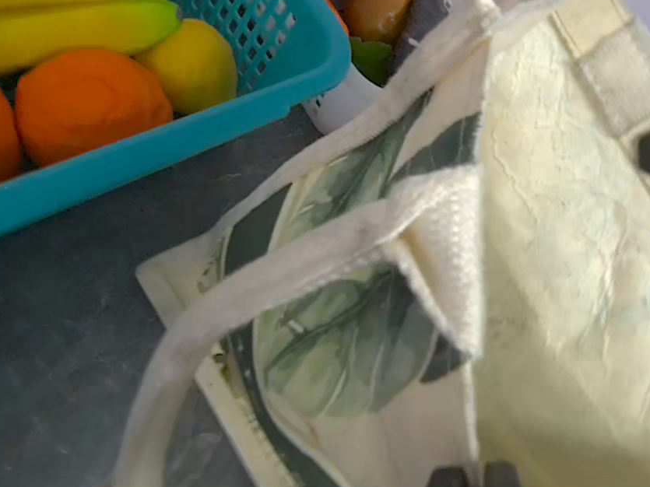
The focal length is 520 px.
Which is farther away in this picture, pixel (x=581, y=298) or pixel (x=326, y=33)?
Answer: Pixel (x=326, y=33)
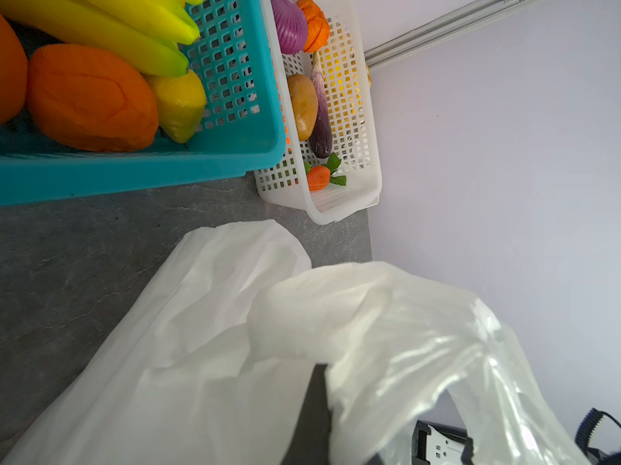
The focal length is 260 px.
Which is farther away in this picture, pixel (x=486, y=267) or pixel (x=51, y=161)?
Answer: Pixel (x=486, y=267)
